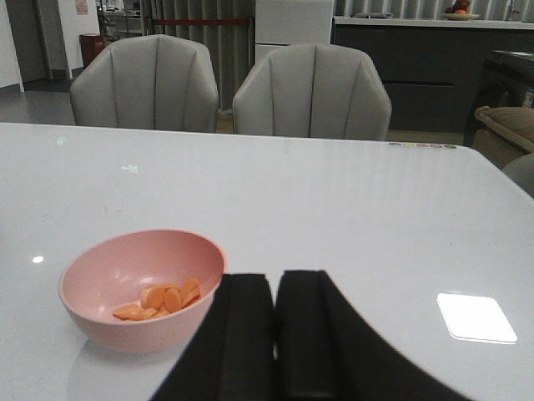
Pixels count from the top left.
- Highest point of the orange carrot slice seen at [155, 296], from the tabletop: 17 mm.
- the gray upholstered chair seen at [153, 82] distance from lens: 1400 mm.
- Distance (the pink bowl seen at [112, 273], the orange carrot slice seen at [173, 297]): 67 mm.
